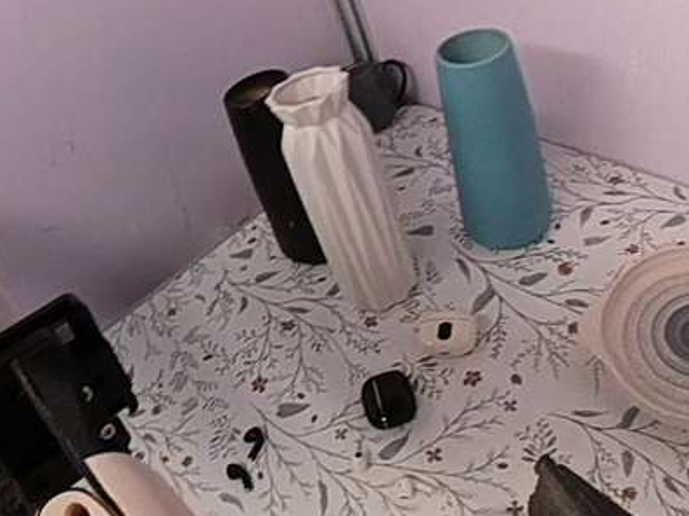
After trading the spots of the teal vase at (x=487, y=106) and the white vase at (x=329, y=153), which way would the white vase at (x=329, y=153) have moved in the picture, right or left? right
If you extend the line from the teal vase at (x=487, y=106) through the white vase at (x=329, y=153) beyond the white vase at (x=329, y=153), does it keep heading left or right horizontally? left
